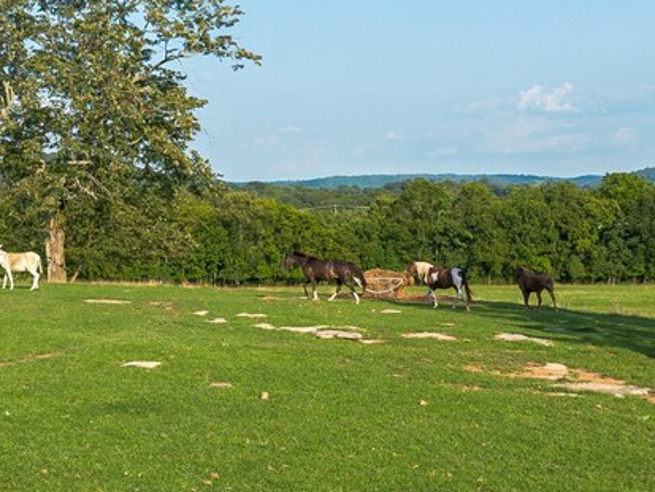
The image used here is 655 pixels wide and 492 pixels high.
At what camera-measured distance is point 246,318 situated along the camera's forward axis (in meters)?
24.5

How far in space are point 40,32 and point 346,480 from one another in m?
32.8

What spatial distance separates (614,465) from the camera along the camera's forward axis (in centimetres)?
1103

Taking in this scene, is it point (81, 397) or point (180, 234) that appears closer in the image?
point (81, 397)

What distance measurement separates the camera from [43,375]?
1465cm

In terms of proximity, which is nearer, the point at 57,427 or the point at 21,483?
the point at 21,483

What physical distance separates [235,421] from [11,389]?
3.81m

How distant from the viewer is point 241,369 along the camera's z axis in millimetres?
16269

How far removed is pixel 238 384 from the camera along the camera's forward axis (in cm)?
1482

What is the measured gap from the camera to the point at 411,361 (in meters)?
18.5

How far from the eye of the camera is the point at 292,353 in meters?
18.5

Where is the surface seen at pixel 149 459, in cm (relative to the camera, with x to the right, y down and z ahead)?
(-209, 251, 1022)

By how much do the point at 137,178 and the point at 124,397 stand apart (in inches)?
1057

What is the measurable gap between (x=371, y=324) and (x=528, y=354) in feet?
16.9

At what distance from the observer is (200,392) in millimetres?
13964

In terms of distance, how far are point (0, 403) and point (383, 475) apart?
19.2 feet

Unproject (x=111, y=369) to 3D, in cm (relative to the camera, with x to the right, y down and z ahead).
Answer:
(-391, 223, 1567)

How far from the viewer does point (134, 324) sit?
22009mm

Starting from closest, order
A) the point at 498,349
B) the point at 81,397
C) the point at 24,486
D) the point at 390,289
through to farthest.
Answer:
the point at 24,486 → the point at 81,397 → the point at 498,349 → the point at 390,289

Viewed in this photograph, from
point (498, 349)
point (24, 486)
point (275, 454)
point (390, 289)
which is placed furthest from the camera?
point (390, 289)

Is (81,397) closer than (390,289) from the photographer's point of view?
Yes

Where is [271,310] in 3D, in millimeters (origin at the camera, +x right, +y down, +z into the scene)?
(-1704, 1962, 26615)

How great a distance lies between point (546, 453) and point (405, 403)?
3.07m
